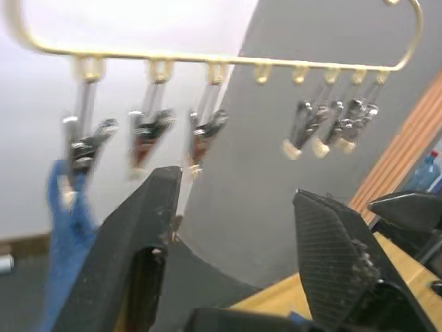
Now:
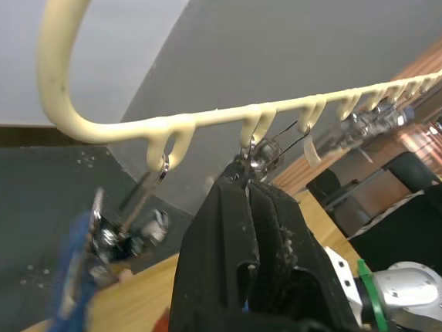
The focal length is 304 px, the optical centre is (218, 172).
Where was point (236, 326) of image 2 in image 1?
on the gripper
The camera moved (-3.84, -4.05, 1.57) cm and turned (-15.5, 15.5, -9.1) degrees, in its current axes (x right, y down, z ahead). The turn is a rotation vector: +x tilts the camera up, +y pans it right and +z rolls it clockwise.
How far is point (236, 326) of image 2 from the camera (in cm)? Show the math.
Match in image 1: it moves with the camera, so can't triangulate
Estimated depth ~ 4.9 cm
